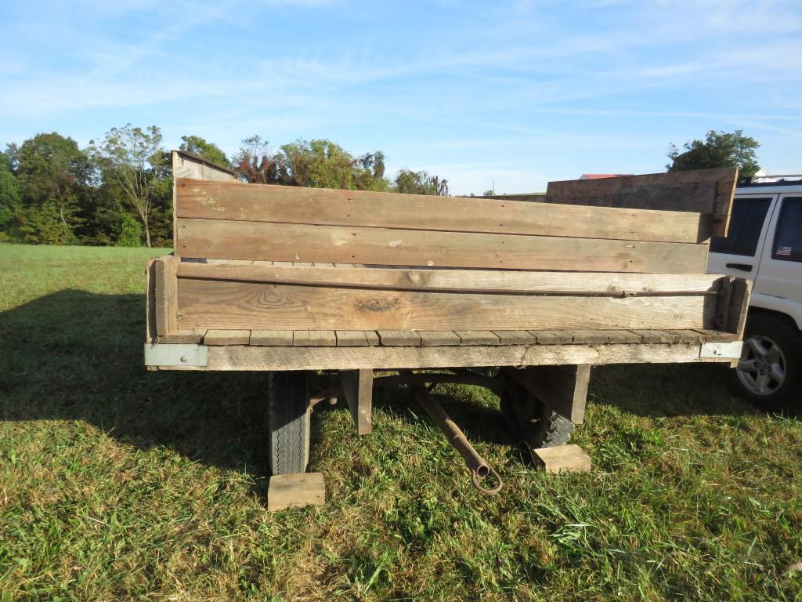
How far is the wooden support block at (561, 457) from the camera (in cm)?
309.6
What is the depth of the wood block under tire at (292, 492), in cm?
277.3
